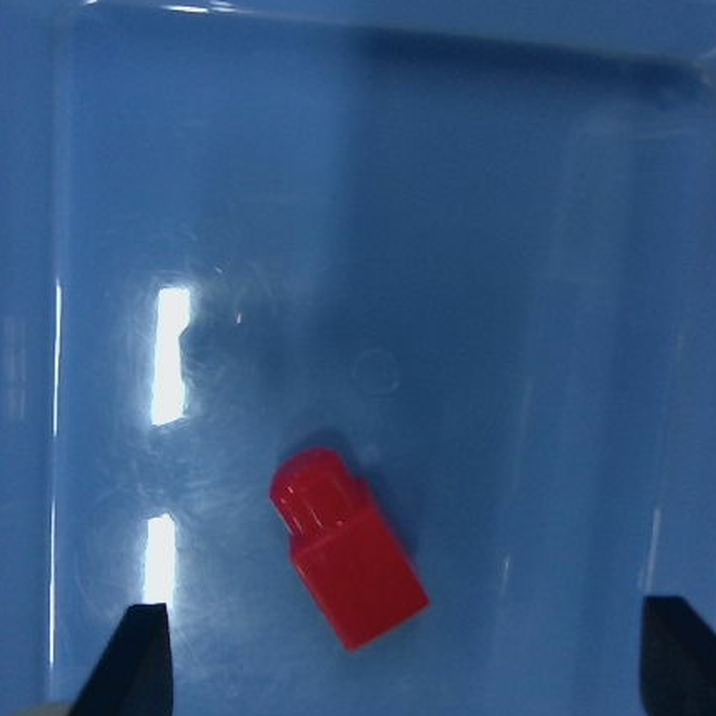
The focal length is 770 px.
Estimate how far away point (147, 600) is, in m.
0.267
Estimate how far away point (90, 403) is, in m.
0.255
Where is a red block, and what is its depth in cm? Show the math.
Position in the image: (353, 565)
Edges: (293, 459), (389, 629)
Span in the image = sqrt((389 - 293)^2 + (629 - 459)^2) = 195 px
True span: about 6.1 cm
Distance from the camera = focal length * true span / span in the image = 770 * 6.1 / 195 = 24.1 cm
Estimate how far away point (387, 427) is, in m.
0.265
